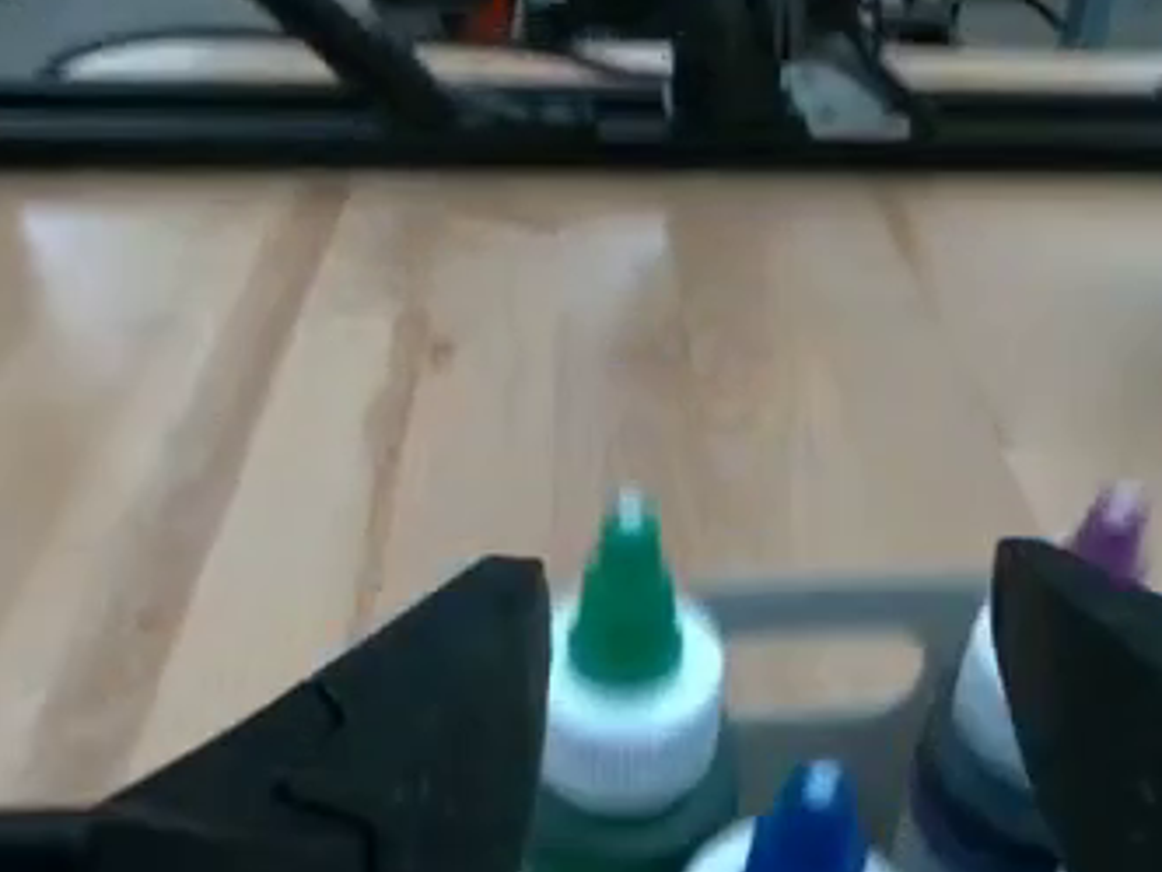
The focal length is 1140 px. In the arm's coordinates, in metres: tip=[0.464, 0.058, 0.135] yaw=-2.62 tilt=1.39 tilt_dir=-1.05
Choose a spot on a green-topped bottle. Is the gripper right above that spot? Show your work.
Green-topped bottle: at (635, 779)
Where the gripper would land: (758, 844)
Gap right in the picture ≈ -0.015 m
Gap up in the picture ≈ 0.014 m
Picture right, in the arm's axes = (cos(yaw), sin(yaw)) = (cos(-2.62), sin(-2.62)) = (-0.867, -0.498)
Picture up, in the arm's axes = (-sin(yaw), cos(yaw)) = (0.498, -0.867)
Move = gap right × picture right + gap up × picture up = -0.015 × (-0.867, -0.498) + 0.014 × (0.498, -0.867) = (0.020, -0.005) m
Goal = tip + move = (0.464, 0.058) + (0.020, -0.005) = (0.484, 0.053) m
Length of the move = √(0.020² + (-0.005)²) = 0.021 m
Lined up (within 0.02 m)? 0.021 ≥ 0.02, so no
